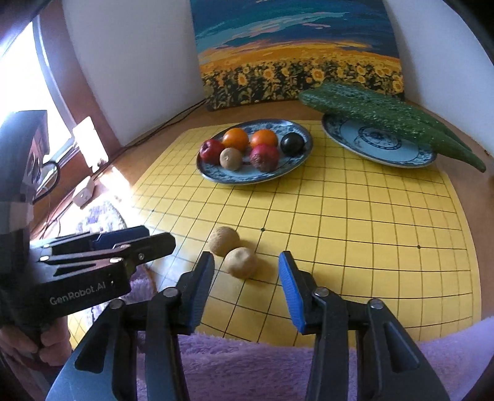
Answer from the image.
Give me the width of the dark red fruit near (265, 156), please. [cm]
Roughly 3.0 centimetres.
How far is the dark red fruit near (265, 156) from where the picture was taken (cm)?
Depth: 18.6 centimetres.
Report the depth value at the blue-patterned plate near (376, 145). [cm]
The camera is 19.4 centimetres from the blue-patterned plate near (376, 145).
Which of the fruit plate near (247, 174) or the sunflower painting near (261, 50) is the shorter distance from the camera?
The fruit plate is the nearer one.
